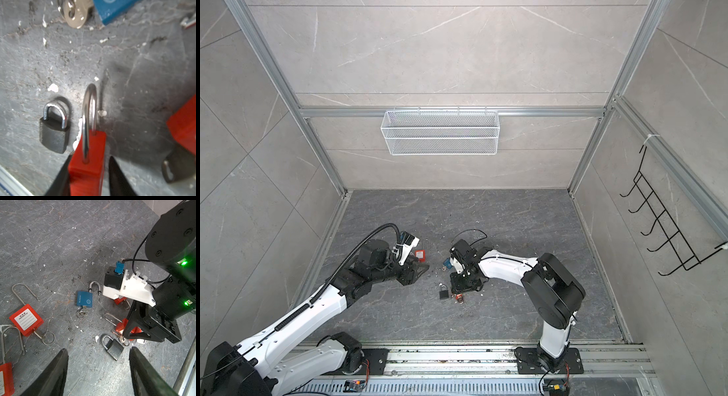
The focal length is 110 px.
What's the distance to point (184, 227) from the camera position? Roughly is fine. ~10 centimetres
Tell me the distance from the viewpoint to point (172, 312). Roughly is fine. ~17 centimetres
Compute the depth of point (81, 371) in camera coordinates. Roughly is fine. ~22 centimetres
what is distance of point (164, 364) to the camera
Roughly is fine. ~27 centimetres
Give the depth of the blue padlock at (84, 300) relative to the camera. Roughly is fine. ~26 centimetres
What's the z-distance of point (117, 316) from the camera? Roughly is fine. ~29 centimetres
